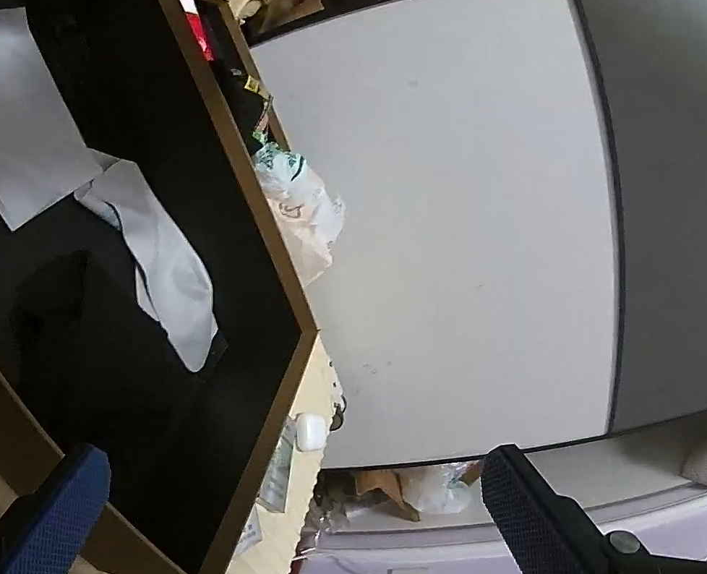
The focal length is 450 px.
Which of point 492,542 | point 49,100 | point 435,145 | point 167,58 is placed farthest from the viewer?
point 492,542

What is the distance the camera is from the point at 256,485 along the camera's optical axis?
8.56 inches

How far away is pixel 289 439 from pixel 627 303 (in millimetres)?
507

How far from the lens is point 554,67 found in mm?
455

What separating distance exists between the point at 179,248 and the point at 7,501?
0.208 meters

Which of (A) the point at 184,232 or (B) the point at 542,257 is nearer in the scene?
(A) the point at 184,232

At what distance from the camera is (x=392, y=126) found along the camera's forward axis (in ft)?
1.708

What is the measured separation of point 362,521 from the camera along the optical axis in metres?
0.885

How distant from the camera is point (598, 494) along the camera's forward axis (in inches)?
30.10

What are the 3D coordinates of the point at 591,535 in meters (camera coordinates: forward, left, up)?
(0.066, -0.047, -0.045)

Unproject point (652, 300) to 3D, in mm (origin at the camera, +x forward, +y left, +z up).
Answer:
(556, -449, -9)

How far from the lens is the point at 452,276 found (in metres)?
0.595

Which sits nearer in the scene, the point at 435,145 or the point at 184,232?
the point at 184,232

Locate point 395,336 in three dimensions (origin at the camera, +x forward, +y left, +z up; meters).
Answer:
(0.648, -0.061, -0.071)

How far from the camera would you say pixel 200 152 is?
282 millimetres

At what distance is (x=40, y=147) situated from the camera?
199 millimetres

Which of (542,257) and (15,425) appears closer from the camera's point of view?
(15,425)

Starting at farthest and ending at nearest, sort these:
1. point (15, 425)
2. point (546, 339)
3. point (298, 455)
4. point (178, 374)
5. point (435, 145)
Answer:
point (546, 339) > point (435, 145) > point (298, 455) > point (178, 374) > point (15, 425)

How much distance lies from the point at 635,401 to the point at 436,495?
1.345 ft

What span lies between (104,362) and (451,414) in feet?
1.932

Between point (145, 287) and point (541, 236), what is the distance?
18.91 inches

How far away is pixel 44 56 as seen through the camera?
20.4 centimetres

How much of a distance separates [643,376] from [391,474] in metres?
0.503
